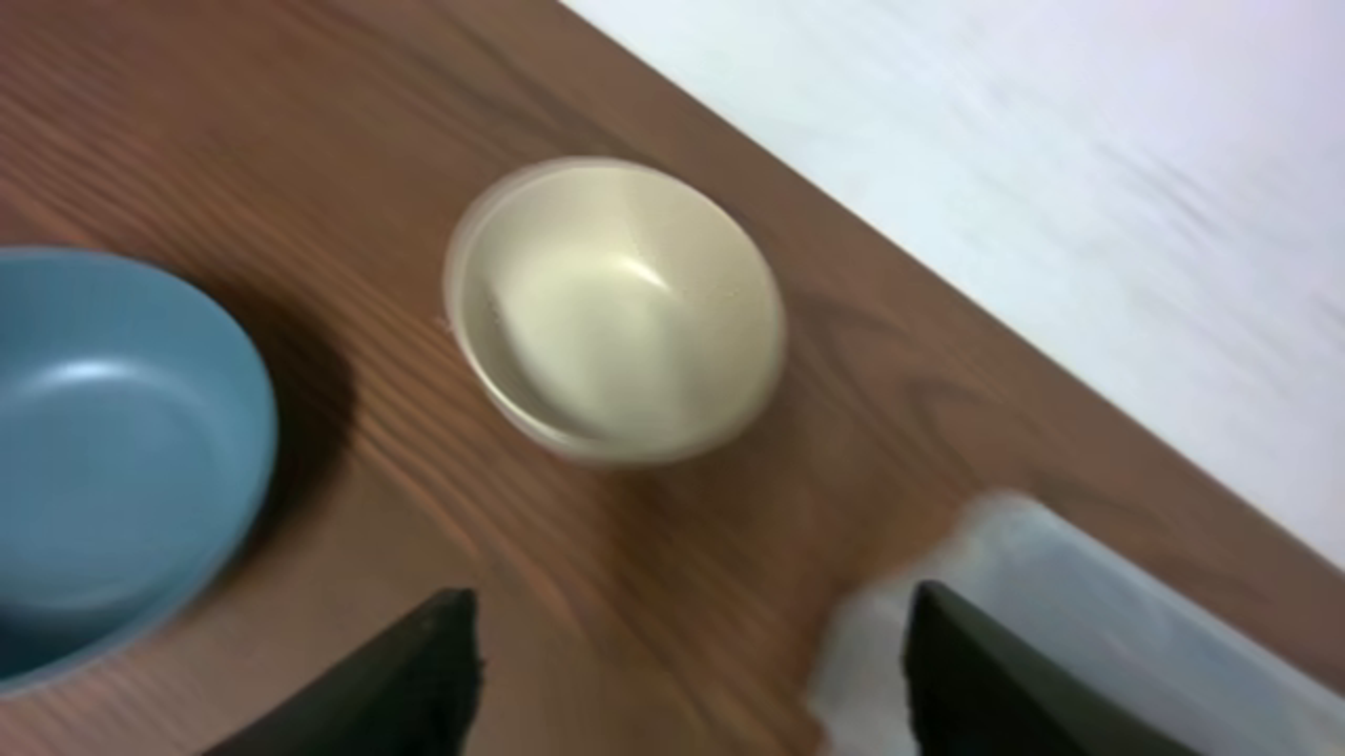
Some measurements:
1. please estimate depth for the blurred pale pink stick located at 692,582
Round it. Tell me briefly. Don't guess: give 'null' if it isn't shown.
null
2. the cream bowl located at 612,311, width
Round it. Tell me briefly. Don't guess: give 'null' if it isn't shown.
That'd be about 17 cm.
